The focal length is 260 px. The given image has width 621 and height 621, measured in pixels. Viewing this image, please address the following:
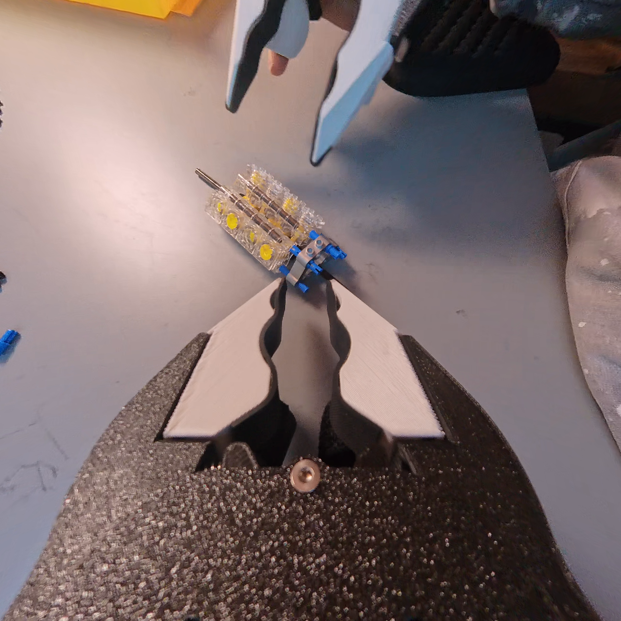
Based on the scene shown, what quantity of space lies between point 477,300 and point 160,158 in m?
0.263

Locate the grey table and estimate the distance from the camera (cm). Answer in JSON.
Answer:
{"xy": [101, 235], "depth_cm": 18.4}

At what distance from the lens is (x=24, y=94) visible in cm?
22.5

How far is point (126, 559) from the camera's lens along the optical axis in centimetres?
4.1

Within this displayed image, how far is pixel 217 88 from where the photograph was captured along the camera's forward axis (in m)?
0.239

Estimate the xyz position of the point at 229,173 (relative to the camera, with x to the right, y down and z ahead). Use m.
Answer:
(-0.064, -0.109, 0.207)

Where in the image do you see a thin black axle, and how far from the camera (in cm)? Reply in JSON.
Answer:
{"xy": [206, 177], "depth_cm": 20.0}

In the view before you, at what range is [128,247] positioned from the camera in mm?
181

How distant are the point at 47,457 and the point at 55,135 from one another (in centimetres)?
24.2

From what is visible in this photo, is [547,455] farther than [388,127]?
No

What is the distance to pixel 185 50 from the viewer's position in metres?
0.255

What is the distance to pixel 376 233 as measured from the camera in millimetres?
194

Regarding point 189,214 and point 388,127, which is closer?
point 189,214

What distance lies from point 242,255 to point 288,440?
0.404 ft

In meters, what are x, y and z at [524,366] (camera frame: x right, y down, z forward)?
(0.135, 0.036, 0.165)

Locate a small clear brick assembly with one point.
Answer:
(265, 222)

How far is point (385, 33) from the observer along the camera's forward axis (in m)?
0.129

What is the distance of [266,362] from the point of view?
0.277 feet

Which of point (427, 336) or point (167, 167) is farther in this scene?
point (167, 167)

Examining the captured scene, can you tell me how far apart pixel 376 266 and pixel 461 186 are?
107 mm
